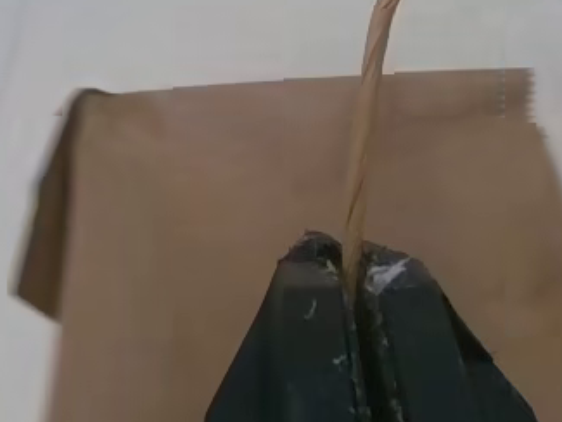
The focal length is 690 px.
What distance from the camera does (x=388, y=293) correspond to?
75 millimetres

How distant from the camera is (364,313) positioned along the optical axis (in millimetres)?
75

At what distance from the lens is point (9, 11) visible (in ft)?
1.40

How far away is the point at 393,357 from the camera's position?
0.07 meters

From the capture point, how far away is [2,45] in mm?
408

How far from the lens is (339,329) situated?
0.07 metres

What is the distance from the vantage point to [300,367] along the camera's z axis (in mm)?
66

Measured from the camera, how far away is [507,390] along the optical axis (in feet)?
0.22

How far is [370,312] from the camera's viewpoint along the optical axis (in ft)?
0.24
